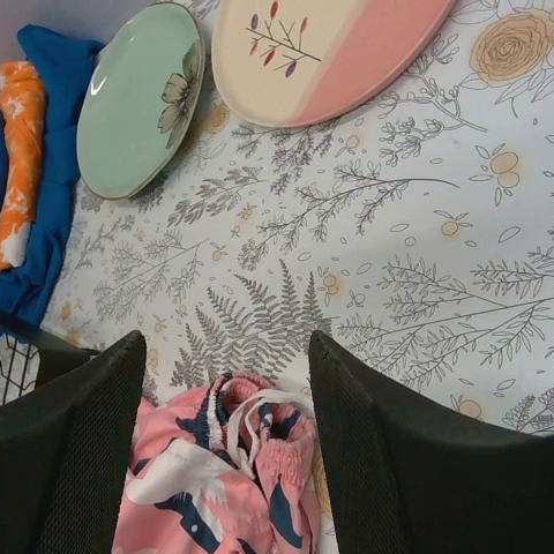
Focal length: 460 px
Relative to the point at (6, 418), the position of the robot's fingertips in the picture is higher.
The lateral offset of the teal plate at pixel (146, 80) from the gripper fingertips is 3.4 inches left.
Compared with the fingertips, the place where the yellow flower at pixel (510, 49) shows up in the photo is higher.
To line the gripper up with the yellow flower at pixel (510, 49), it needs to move 6.0 inches right.
